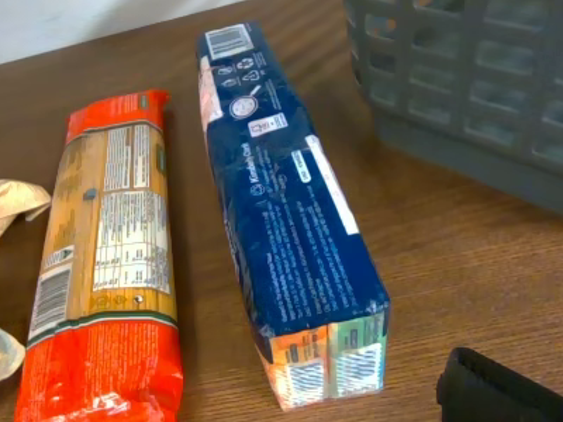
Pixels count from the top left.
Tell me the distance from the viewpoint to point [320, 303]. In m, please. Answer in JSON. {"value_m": 0.177}
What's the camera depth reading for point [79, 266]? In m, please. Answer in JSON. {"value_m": 0.258}
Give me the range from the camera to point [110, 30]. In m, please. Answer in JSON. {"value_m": 0.558}
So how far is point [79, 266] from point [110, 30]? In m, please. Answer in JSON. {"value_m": 0.411}
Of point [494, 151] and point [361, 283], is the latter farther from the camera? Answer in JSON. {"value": false}
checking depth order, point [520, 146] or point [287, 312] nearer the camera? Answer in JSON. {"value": "point [287, 312]"}
